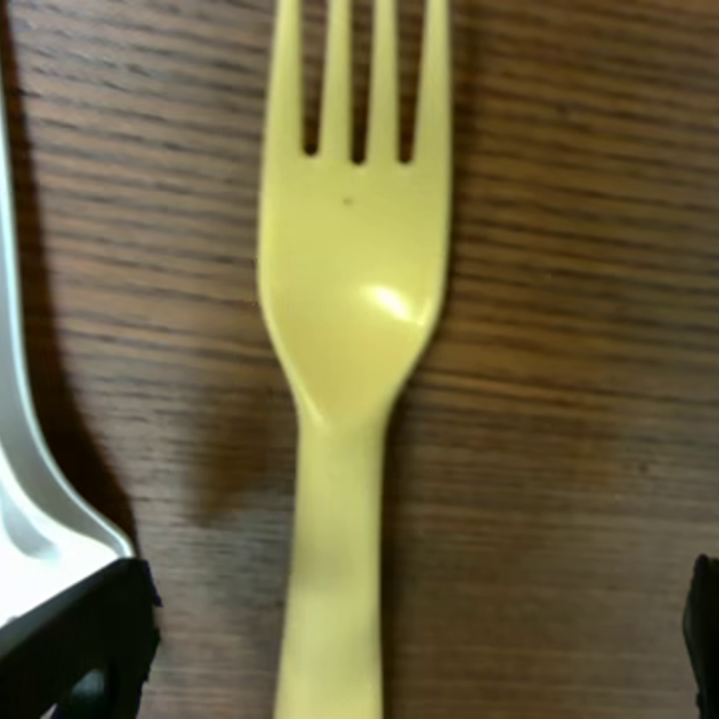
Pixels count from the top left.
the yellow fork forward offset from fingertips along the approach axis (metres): 0.016
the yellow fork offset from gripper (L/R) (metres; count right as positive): -0.008
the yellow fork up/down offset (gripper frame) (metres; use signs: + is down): -0.051
